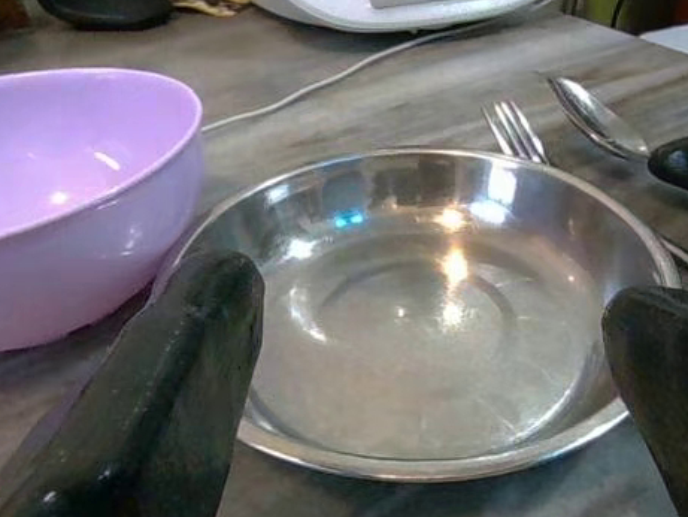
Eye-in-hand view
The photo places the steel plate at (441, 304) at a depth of 8.1 in.
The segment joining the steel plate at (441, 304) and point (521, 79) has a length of 9.4 in.
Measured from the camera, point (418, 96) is 14.7 in away.
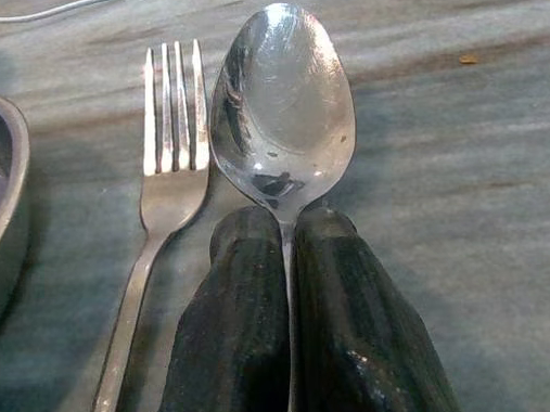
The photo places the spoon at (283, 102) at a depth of 4.8 in.
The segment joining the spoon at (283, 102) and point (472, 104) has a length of 2.3 in.
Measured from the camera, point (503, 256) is 4.0 in away.
